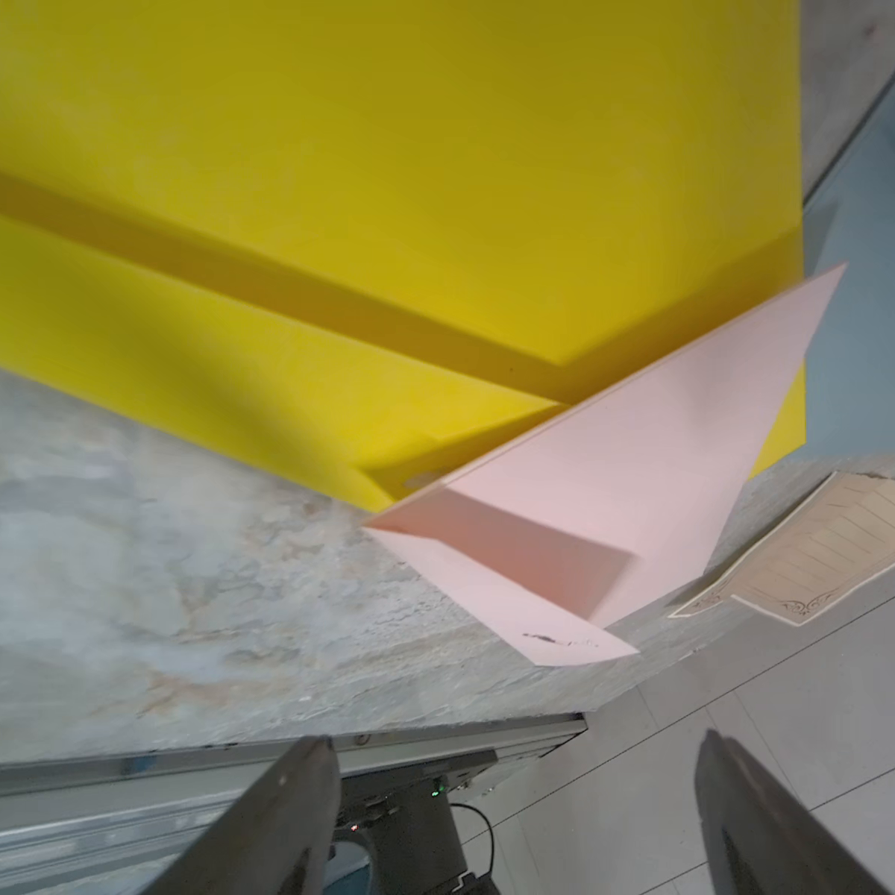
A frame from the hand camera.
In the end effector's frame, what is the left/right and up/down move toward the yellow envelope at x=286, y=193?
Shift 1.1 inches left and 3.5 inches up.

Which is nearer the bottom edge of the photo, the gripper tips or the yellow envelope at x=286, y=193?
The gripper tips are closer to the bottom edge than the yellow envelope at x=286, y=193.

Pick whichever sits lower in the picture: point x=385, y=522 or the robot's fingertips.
The robot's fingertips are lower in the picture.

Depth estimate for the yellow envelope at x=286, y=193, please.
2.4 inches or so.

